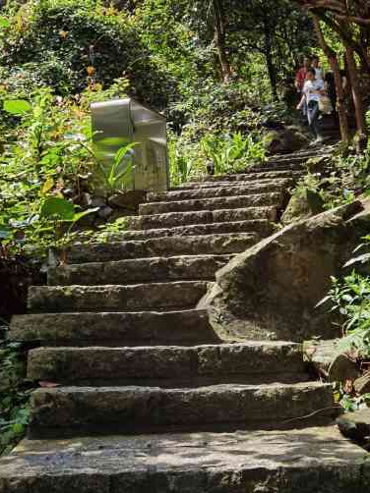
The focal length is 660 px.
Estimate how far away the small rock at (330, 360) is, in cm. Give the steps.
Endpoints: (303, 358), (358, 358)
True size ≈ 26.6 cm
Size in pixels = 358 - 303 = 55 px
Distance = focal length * true size / size in pixels = 660 * 26.6 / 55 = 319.2 cm
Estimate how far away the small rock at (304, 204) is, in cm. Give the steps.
Endpoints: (281, 218), (323, 204)
True size ≈ 34.5 cm
Size in pixels = sqrt((323 - 281)^2 + (218 - 204)^2) = 44 px
Distance = focal length * true size / size in pixels = 660 * 34.5 / 44 = 517.5 cm
